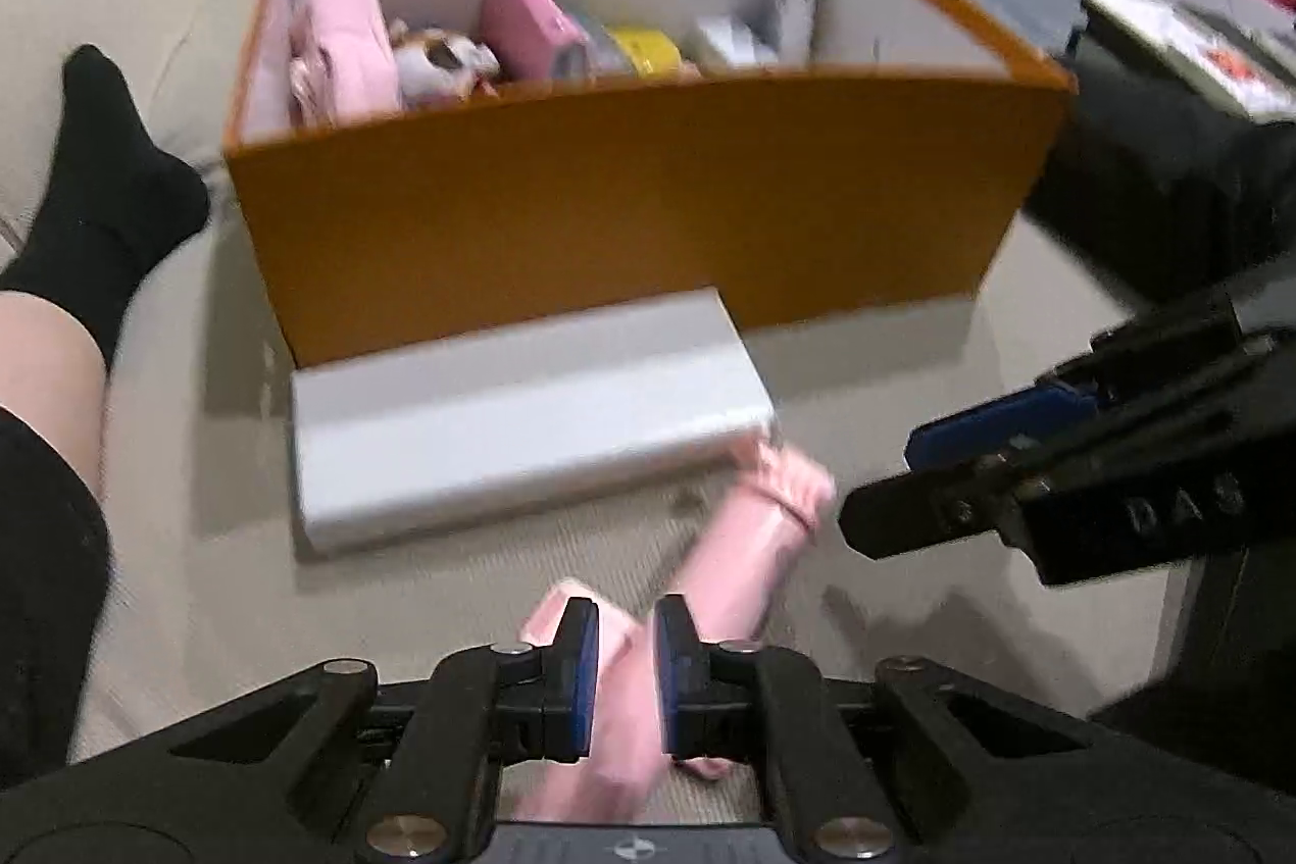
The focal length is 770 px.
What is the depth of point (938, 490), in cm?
15.1
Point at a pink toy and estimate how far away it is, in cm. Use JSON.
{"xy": [736, 557], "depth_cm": 20.4}
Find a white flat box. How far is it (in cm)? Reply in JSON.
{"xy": [526, 415], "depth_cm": 23.7}
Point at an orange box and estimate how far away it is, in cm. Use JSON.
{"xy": [629, 211], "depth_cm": 22.7}
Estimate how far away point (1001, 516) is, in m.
0.130
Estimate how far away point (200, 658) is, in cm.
21.6
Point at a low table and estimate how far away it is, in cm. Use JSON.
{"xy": [1220, 47], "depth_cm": 60.5}
